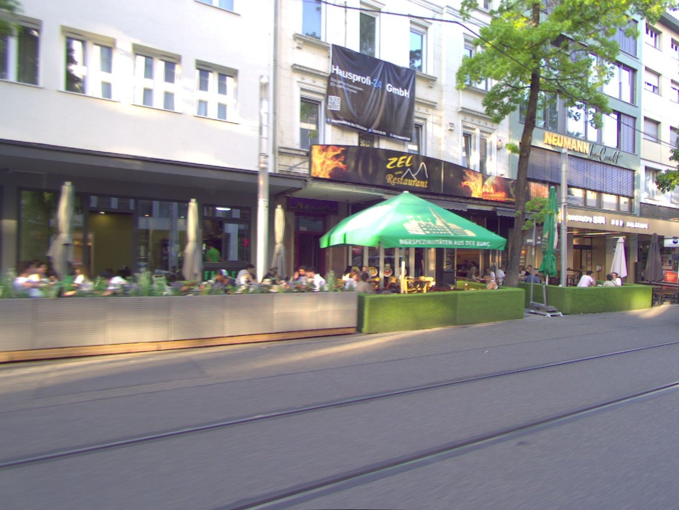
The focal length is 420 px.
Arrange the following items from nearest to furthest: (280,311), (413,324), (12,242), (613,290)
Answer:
(280,311), (413,324), (12,242), (613,290)

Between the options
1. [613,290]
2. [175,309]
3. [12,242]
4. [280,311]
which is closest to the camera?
[175,309]

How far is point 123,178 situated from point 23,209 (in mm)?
2928

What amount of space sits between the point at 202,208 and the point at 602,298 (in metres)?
13.6

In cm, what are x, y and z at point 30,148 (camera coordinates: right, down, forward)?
(-640, -212, 898)

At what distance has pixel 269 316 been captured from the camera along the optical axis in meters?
8.36

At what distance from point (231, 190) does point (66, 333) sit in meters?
7.36

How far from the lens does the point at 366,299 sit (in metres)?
9.34

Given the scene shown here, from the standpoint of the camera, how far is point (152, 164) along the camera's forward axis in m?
10.1

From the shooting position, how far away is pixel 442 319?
34.5 feet

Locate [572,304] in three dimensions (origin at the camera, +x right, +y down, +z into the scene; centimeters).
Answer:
(754, 152, 1319)

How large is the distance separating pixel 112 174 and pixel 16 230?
2.63 metres

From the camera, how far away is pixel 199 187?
42.4 feet

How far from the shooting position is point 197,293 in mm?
7688

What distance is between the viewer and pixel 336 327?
9116mm

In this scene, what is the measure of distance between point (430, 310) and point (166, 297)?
19.7 feet

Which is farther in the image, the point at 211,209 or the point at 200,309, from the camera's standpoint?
the point at 211,209

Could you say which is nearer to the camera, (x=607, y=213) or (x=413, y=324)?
(x=413, y=324)

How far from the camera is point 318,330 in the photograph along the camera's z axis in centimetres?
890

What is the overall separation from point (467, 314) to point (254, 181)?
683cm

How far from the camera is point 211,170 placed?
10.7 meters

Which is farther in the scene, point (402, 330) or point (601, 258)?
point (601, 258)

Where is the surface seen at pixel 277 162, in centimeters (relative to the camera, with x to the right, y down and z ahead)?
(-206, -297, 1408)
